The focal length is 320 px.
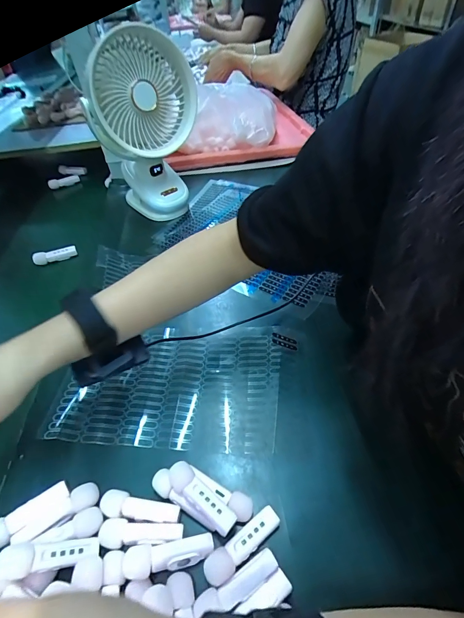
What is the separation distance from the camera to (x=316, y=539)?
0.255 meters

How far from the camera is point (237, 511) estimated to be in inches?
10.00

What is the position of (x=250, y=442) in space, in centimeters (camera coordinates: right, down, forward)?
(1.7, 12.5, 29.9)

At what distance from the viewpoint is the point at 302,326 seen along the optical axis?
40.2 centimetres

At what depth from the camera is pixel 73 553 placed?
0.232 m

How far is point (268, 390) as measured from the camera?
1.083ft

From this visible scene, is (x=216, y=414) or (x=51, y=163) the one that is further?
(x=51, y=163)

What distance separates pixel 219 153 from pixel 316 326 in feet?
1.656

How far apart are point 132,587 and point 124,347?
176 mm

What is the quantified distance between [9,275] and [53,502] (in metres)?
0.382

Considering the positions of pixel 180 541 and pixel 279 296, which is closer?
pixel 180 541

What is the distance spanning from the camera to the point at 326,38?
0.910m

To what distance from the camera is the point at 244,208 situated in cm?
30.1

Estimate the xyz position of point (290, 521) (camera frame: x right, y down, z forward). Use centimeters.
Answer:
(4.8, 17.5, 26.4)

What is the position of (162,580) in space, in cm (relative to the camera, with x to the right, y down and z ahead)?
(-4.9, 19.2, 22.7)

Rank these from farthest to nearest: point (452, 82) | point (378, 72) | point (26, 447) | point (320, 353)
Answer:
point (320, 353), point (26, 447), point (378, 72), point (452, 82)

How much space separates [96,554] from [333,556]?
0.178 metres

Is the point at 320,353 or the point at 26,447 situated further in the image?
the point at 320,353

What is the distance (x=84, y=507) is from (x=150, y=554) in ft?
0.226

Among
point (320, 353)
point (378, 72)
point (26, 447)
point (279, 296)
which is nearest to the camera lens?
point (378, 72)

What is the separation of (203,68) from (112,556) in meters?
1.490

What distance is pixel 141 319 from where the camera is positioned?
0.289 metres

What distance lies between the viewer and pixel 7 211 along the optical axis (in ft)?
2.354
